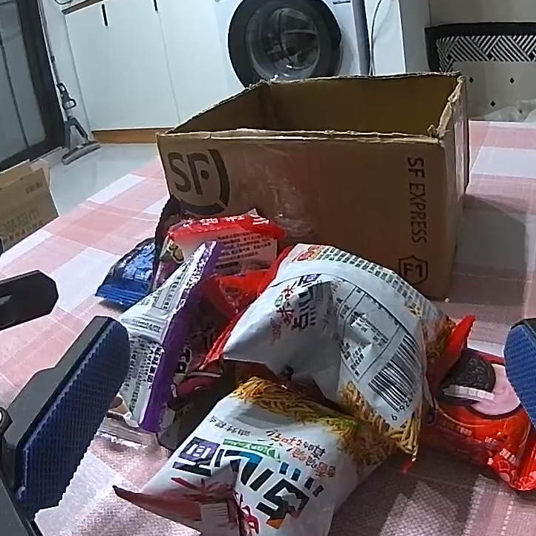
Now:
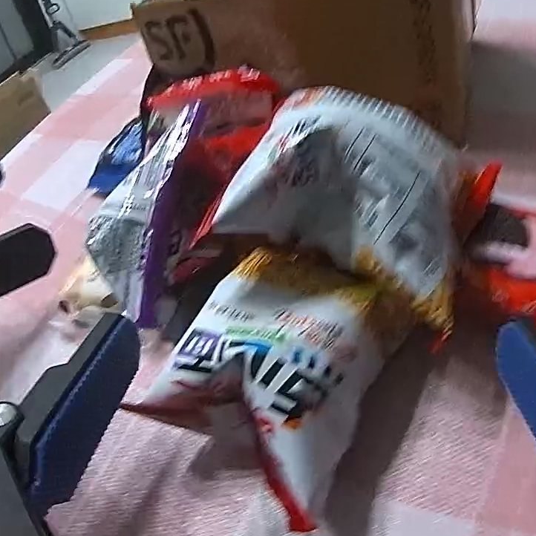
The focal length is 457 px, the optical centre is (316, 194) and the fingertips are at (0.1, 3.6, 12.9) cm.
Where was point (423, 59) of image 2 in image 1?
[415, 219]
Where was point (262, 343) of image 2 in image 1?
[254, 455]
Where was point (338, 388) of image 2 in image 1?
[317, 499]
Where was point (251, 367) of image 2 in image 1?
[243, 473]
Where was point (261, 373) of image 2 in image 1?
[252, 479]
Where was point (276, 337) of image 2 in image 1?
[267, 451]
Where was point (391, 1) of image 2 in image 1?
[391, 165]
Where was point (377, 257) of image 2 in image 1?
[359, 393]
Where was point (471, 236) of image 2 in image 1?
[444, 379]
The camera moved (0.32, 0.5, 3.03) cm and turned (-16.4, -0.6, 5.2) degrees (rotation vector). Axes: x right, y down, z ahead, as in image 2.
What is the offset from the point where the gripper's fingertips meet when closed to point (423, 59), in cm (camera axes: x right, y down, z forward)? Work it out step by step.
In image 1: (415, 219)
Lens distortion: too large to triangulate
Depth by eye ≈ 23.6 cm
Right of the camera ≈ 5.8 cm
Down from the camera ≈ -7.4 cm
From the fingertips = (right, down, depth) − fingertips = (5.8, -7.4, 23.6) − (0.1, 3.6, 12.9) = (5.7, -11.0, 10.7) cm
Between the fingers? no
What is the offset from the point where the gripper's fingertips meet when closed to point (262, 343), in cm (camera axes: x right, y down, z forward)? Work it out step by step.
In image 1: (254, 455)
Lens distortion: too large to triangulate
Depth by eye ≈ 13.8 cm
Right of the camera ≈ -1.7 cm
Down from the camera ≈ 4.7 cm
From the fingertips = (right, down, depth) − fingertips = (-1.7, 4.7, 13.8) − (0.1, 3.6, 12.9) = (-1.8, 1.1, 0.9) cm
Between the fingers? maybe
